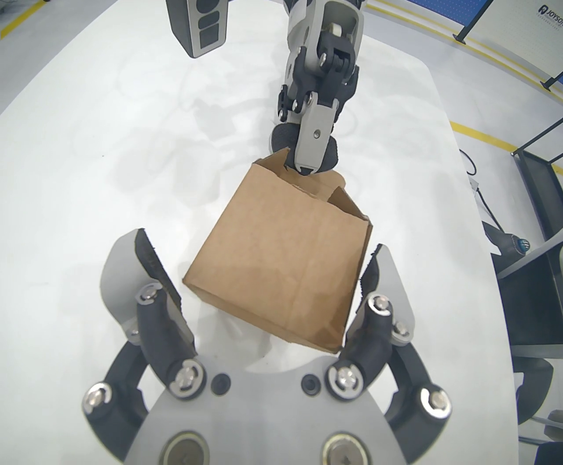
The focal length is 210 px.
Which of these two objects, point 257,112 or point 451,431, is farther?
point 257,112

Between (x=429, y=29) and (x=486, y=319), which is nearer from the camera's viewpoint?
(x=486, y=319)

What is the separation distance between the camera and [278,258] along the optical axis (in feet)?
0.345

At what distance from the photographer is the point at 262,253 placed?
105 millimetres

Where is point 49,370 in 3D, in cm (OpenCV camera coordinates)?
(-15.1, 9.2, 12.9)

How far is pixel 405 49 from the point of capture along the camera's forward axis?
5.616ft

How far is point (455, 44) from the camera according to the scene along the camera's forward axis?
201.7 centimetres

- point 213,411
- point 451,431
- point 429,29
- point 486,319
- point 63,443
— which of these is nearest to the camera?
point 213,411

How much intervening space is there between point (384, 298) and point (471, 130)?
2071 mm

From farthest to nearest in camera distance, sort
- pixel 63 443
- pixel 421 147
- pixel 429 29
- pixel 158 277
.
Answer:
1. pixel 429 29
2. pixel 421 147
3. pixel 63 443
4. pixel 158 277

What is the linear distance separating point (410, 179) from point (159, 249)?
0.308 m

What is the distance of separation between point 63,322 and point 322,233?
0.191 meters

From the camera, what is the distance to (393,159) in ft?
0.920

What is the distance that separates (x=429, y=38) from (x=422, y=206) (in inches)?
117.17

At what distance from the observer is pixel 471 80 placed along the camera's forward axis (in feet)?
5.632

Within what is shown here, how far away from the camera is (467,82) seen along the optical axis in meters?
1.687

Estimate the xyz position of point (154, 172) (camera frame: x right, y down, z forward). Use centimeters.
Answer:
(-11.0, -6.1, 20.0)

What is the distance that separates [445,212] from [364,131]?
6.03 inches

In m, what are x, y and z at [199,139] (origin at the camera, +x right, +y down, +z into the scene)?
(-0.075, -0.104, 0.225)

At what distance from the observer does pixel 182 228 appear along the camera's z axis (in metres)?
0.186

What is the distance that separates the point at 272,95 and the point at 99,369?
1.104 ft

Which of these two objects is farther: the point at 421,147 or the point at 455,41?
the point at 455,41

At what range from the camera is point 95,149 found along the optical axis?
0.196 metres
